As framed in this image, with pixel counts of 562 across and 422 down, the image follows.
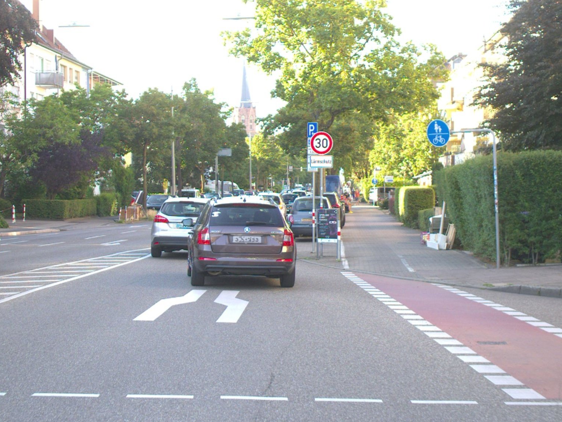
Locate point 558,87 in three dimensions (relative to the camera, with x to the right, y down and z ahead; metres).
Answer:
(7.96, -3.51, 36.55)

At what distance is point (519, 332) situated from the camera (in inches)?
592

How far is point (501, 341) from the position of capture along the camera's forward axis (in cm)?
1416

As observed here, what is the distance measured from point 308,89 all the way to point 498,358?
37010 millimetres

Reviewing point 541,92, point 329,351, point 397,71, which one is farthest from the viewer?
point 397,71

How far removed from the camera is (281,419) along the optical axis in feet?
28.9

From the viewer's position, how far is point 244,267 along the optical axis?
65.1 feet

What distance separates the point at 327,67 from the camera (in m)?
44.9

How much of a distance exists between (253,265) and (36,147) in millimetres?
50873

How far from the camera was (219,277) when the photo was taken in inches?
797

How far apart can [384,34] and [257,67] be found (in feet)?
21.5

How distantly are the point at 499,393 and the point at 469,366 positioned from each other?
4.93ft

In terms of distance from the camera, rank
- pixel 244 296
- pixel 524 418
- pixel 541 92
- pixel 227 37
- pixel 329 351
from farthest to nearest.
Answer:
pixel 227 37 → pixel 541 92 → pixel 244 296 → pixel 329 351 → pixel 524 418

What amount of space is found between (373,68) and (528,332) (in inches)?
1335

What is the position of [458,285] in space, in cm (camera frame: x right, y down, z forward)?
(331, 137, 2370)

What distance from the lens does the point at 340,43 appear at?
44142 mm

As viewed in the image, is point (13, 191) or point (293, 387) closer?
point (293, 387)

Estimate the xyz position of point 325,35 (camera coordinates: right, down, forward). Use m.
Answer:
(1.55, -6.05, 44.11)

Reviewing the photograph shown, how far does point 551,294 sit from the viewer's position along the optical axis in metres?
21.0

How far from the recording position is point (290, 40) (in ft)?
172

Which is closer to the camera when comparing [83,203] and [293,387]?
[293,387]

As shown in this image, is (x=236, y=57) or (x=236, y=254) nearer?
(x=236, y=254)

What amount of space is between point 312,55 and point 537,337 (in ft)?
114
